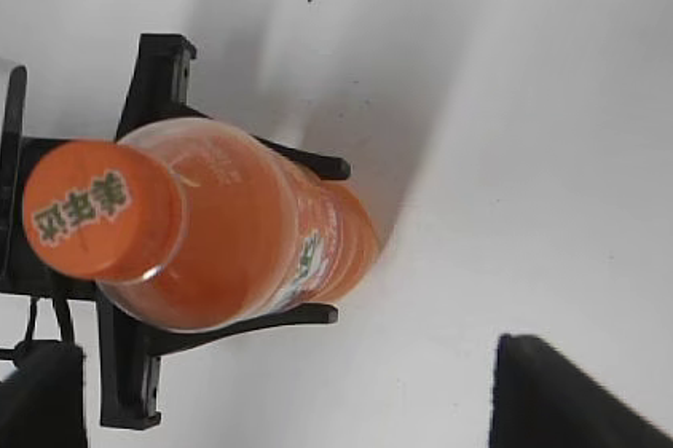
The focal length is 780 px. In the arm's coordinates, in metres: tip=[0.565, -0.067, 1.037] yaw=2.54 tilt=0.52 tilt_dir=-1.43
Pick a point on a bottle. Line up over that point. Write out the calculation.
Bottle: pixel (279, 239)
Spot straight below the gripper: (484, 258)
Gap right in the picture ≈ -0.038 m
Gap up in the picture ≈ 0.019 m
Picture right, in the arm's axes = (cos(yaw), sin(yaw)) = (cos(2.54), sin(2.54)) = (-0.824, 0.566)
Picture up, in the arm's axes = (-sin(yaw), cos(yaw)) = (-0.566, -0.824)
Move = gap right · picture right + gap up · picture up = -0.038 · (-0.824, 0.566) + 0.019 · (-0.566, -0.824) = (0.021, -0.037) m
Target = tip + move = (0.565, -0.067) + (0.021, -0.037) = (0.586, -0.104) m
Distance to move = √(0.021² + (-0.037)²) = 0.043 m
Lined up already (within 0.02 m)? 0.043 ≥ 0.02, so no
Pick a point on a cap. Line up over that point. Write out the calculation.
Cap: pixel (101, 214)
Spot straight below the gripper: (484, 258)
Gap right in the picture ≈ -0.056 m
Gap up in the picture ≈ 0.027 m
Picture right, in the arm's axes = (cos(yaw), sin(yaw)) = (cos(2.54), sin(2.54)) = (-0.824, 0.566)
Picture up, in the arm's axes = (-sin(yaw), cos(yaw)) = (-0.566, -0.824)
Move = gap right · picture right + gap up · picture up = -0.056 · (-0.824, 0.566) + 0.027 · (-0.566, -0.824) = (0.031, -0.054) m
Target = tip + move = (0.565, -0.067) + (0.031, -0.054) = (0.596, -0.121) m
Distance to move = √(0.031² + (-0.054)²) = 0.062 m
Lined up already (within 0.02 m)? 0.062 ≥ 0.02, so no
